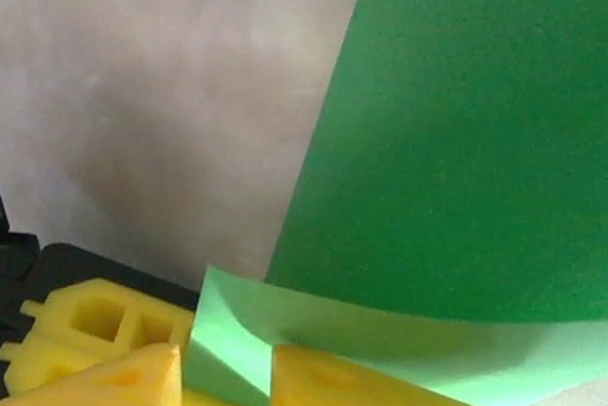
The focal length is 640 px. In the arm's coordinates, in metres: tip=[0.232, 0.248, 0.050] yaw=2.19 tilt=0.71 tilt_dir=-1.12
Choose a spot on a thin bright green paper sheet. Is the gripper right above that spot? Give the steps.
Thin bright green paper sheet: at (523, 154)
Going straight down, the gripper lands at: (358, 268)
Offset right in the image ≈ 0.026 m
Offset up in the image ≈ 0.029 m
Image right, in the arm's axes = (cos(yaw), sin(yaw)) = (cos(2.19), sin(2.19)) = (-0.580, 0.814)
Image up, in the arm's axes = (-sin(yaw), cos(yaw)) = (-0.814, -0.580)
Move = offset right × image right + offset up × image up = 0.026 × (-0.580, 0.814) + 0.029 × (-0.814, -0.580) = (-0.039, 0.004) m
New position = tip + move = (0.232, 0.248) + (-0.039, 0.004) = (0.193, 0.252) m
Distance to move = √((-0.039)² + 0.004²) = 0.039 m
Lined up (within 0.02 m)? 0.039 ≥ 0.02, so no
